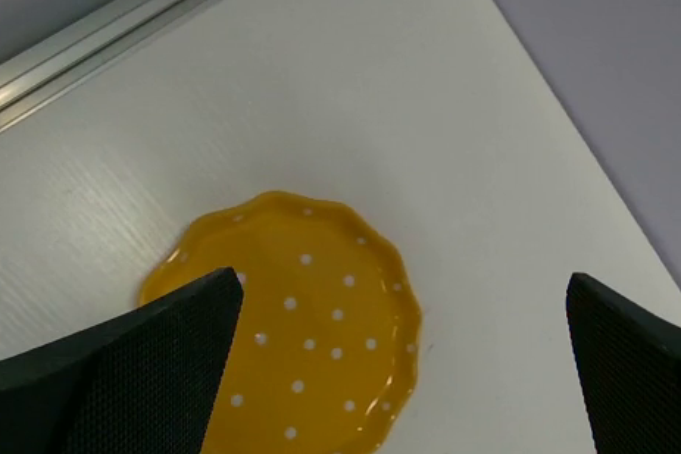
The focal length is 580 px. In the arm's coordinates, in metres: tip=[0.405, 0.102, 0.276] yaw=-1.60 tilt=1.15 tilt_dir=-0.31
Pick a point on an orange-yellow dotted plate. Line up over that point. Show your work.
Orange-yellow dotted plate: at (318, 379)
Spot straight below the gripper: (201, 299)
Error right in the image: about 0.081 m
Error up in the image: about -0.053 m
Image right, in the arm's axes = (cos(yaw), sin(yaw)) = (cos(-1.60), sin(-1.60)) = (-0.029, -1.000)
Image up, in the arm's axes = (-sin(yaw), cos(yaw)) = (1.000, -0.029)
Move = error right * image right + error up * image up = 0.081 * (-0.029, -1.000) + (-0.053) * (1.000, -0.029) = (-0.055, -0.079) m
Goal = tip + move = (0.405, 0.102) + (-0.055, -0.079) = (0.350, 0.023) m
Distance to move = sqrt((-0.055)^2 + (-0.079)^2) = 0.096 m
Lined up already (within 0.02 m)? 0.096 >= 0.02, so no
